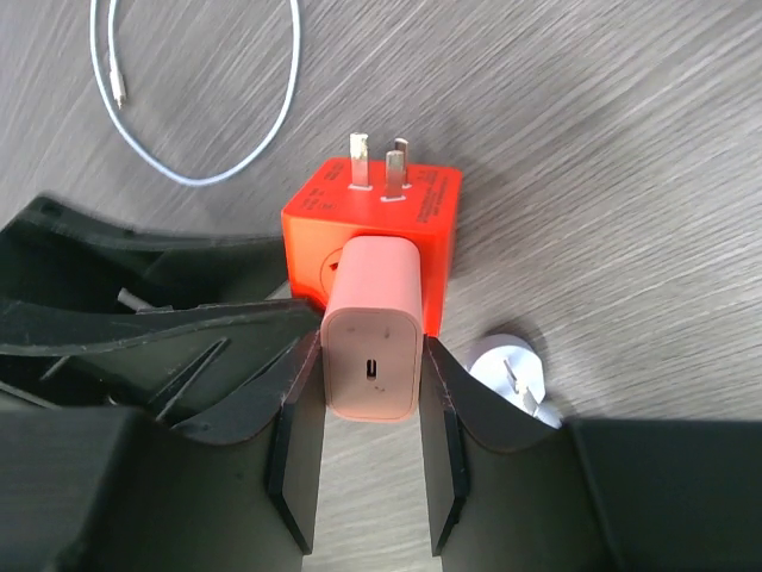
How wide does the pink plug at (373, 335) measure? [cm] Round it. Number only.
3
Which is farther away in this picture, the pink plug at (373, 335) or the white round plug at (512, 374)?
white round plug
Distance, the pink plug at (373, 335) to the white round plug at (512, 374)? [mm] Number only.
101
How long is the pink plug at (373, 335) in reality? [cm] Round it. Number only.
6
